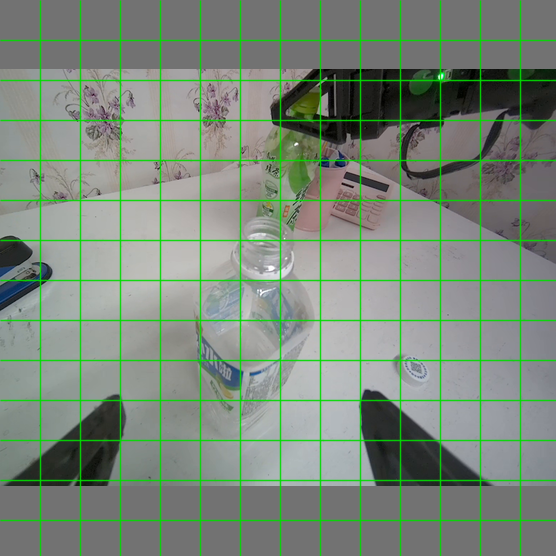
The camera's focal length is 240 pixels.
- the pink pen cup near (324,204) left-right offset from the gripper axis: 13.8 cm right
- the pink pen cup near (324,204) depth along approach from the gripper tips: 36.2 cm
